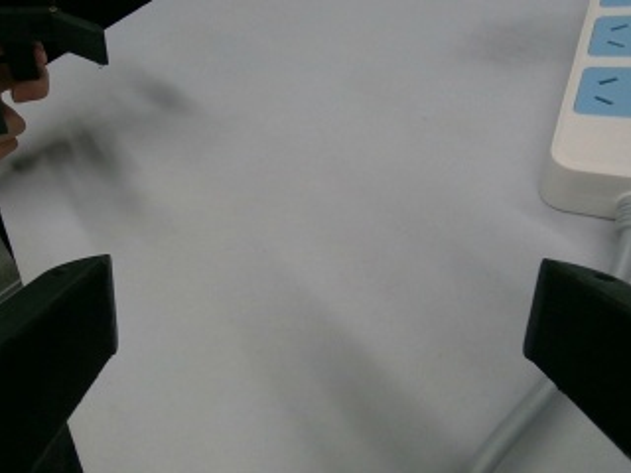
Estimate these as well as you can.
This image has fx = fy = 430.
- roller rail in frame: No.
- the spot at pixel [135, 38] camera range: 17 in.
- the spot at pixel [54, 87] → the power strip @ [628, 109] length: 19 in.
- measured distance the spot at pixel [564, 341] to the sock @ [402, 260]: No sock in view.
